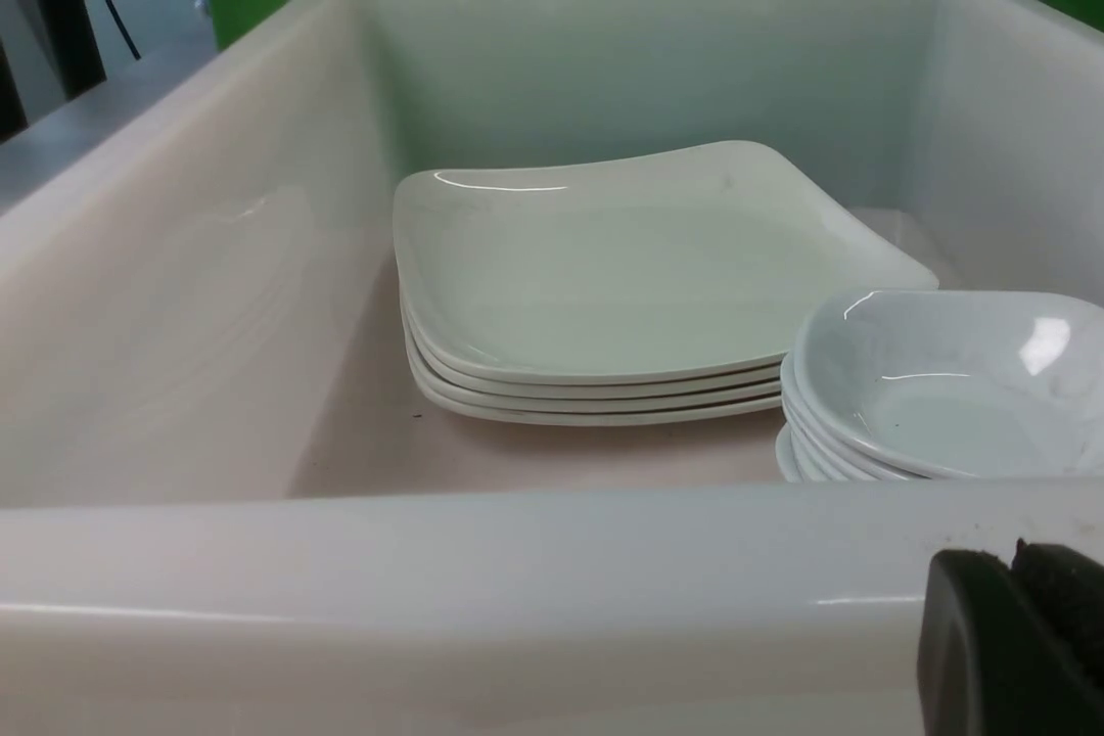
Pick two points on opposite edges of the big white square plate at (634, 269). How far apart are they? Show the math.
Actual span: about 23.4 cm
Edge pixels: (405, 289), (888, 242)
Span in pixels = sqrt((888 - 405)^2 + (289 - 242)^2) = 485 px
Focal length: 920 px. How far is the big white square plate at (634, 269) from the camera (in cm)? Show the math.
Distance = focal length * actual span / span in pixels = 920 * 23.4 / 485 = 44.4 cm
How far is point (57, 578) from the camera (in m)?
0.13
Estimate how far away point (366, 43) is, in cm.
52.5
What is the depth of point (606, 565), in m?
0.13
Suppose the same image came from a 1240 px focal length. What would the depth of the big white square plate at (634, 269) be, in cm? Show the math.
Distance = focal length * actual span / span in pixels = 1240 * 23.4 / 485 = 59.8 cm
